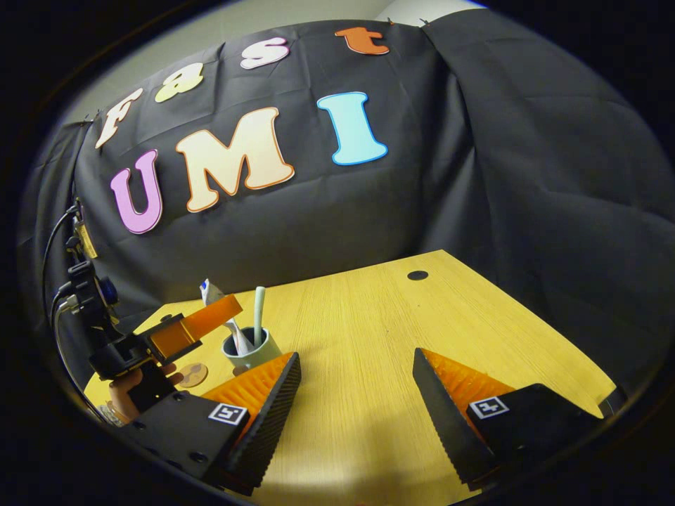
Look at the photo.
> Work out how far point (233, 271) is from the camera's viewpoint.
Somewhere near 708 mm.
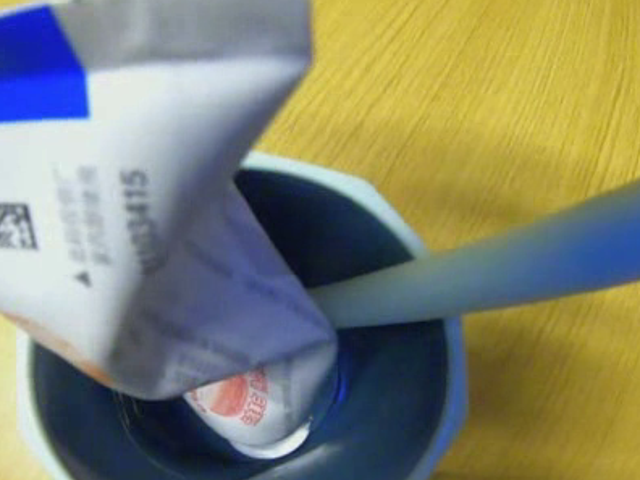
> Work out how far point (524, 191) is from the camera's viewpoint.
Somewhere near 209 mm.
